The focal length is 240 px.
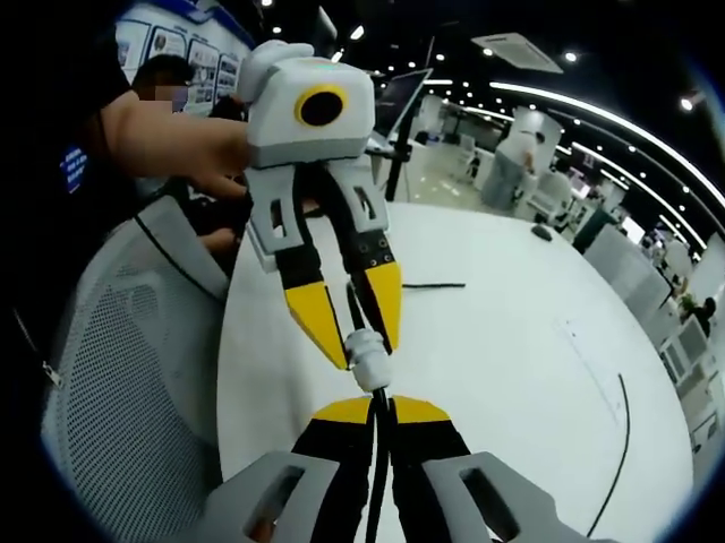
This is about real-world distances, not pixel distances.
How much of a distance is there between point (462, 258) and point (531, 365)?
0.27 meters

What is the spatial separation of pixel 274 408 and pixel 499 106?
261.51 inches

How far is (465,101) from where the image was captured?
429.8 cm

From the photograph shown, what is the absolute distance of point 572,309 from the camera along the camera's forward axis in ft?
1.39

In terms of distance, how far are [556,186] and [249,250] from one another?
10.349 ft

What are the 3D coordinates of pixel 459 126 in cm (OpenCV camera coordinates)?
(211.0, -373.9, 466.2)

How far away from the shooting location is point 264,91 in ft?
0.27

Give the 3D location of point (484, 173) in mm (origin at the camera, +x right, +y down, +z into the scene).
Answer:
(1891, -1801, 3449)

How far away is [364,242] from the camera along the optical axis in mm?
136

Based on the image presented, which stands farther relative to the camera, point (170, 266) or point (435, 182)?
point (435, 182)

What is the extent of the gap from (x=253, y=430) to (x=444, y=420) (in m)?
0.20

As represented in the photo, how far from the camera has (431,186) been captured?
11.166ft

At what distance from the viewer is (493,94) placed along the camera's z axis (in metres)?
3.93

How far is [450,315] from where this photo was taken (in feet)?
1.14

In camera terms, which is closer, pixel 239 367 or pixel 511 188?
pixel 239 367

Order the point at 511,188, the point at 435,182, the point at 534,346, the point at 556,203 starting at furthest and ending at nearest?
the point at 435,182
the point at 511,188
the point at 556,203
the point at 534,346

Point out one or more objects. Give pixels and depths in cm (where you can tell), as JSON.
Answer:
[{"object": "gland", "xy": [369, 360], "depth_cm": 11.3}, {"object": "thin black cable", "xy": [378, 453]}]

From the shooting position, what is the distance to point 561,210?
7.211 feet
